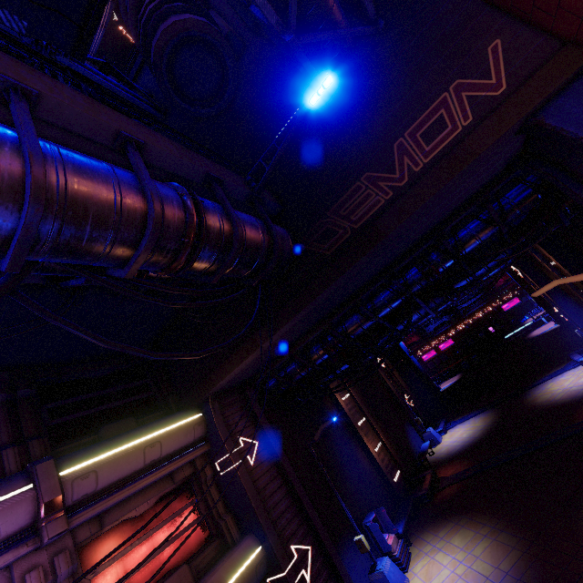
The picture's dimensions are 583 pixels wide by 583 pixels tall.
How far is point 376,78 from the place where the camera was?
7789 millimetres

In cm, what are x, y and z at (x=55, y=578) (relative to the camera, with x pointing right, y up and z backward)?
(-545, -662, -671)

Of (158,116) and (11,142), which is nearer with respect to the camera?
(11,142)

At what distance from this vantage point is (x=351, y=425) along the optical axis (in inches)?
672

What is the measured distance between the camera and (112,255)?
4730mm

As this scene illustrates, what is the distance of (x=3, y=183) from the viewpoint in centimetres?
335

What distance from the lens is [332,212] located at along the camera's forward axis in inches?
324

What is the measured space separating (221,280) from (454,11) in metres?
8.73

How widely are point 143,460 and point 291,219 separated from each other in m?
8.69

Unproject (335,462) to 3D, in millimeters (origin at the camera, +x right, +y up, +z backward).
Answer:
(2196, -8492, -14492)

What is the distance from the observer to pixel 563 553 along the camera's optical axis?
8.22 meters

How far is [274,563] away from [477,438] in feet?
49.1

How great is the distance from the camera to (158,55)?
860cm

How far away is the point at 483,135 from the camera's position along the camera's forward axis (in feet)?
20.3

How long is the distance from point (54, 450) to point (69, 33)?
39.4ft

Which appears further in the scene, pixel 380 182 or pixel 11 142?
pixel 380 182

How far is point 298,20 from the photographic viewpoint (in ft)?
22.8

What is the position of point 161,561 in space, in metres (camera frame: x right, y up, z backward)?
(-3.81, -7.92, -8.55)

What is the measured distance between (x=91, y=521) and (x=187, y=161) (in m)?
9.64

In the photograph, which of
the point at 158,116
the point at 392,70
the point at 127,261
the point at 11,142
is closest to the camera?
the point at 11,142

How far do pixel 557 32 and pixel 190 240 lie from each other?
8064mm

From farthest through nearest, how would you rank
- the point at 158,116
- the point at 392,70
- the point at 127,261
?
the point at 158,116, the point at 392,70, the point at 127,261

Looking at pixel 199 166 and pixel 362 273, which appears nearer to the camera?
pixel 199 166
